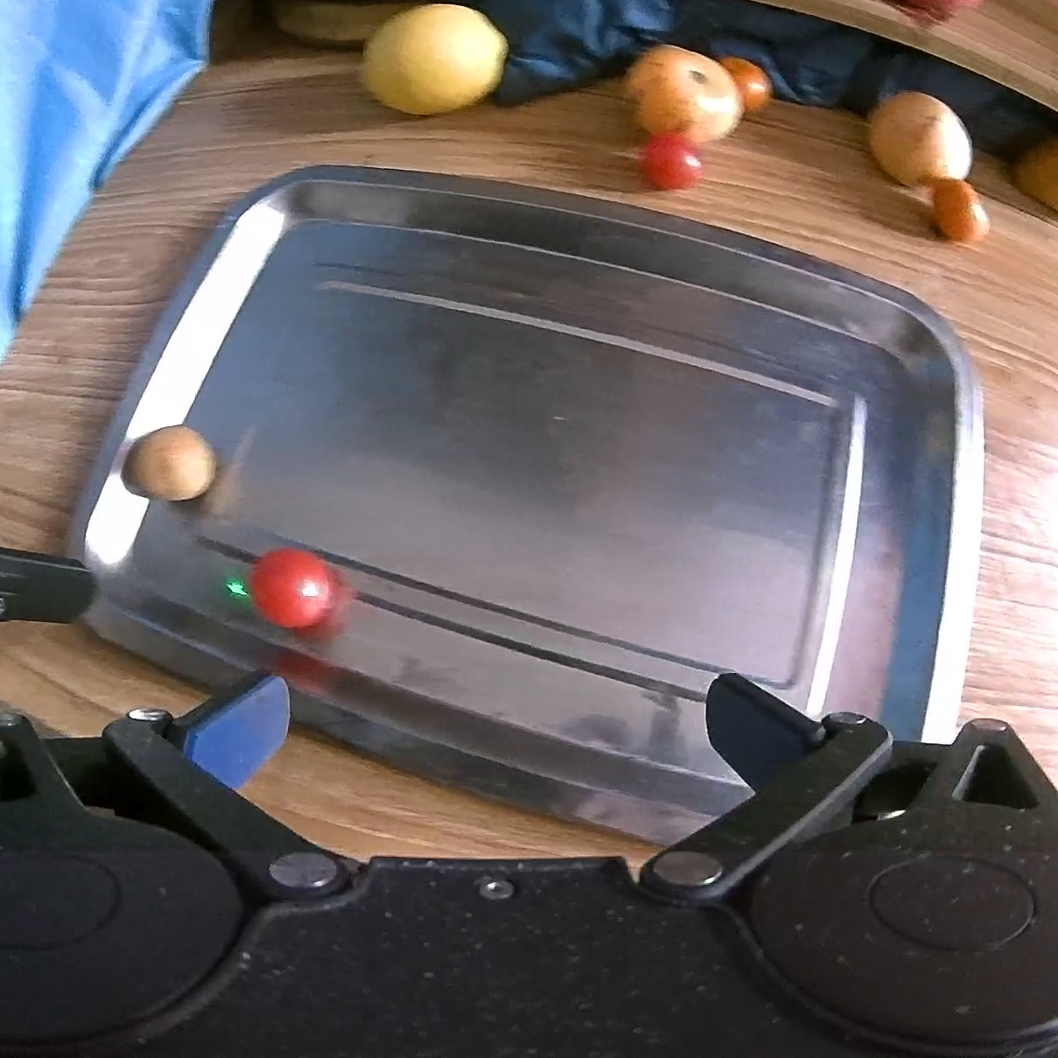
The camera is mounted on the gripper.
Operator: Check whether the red cherry tomato located at (x=292, y=587) measures more than 40 mm from side to side.
Robot: no
Operator: Estimate the distance from the camera to the steel tray located at (x=943, y=376). I need it in mm. A rough figure will do.
Robot: 192 mm
Operator: how far apart the red cherry tomato located at (x=292, y=587) and the lemon located at (x=434, y=59)
I need it in mm. A rough figure will do.
Robot: 224 mm
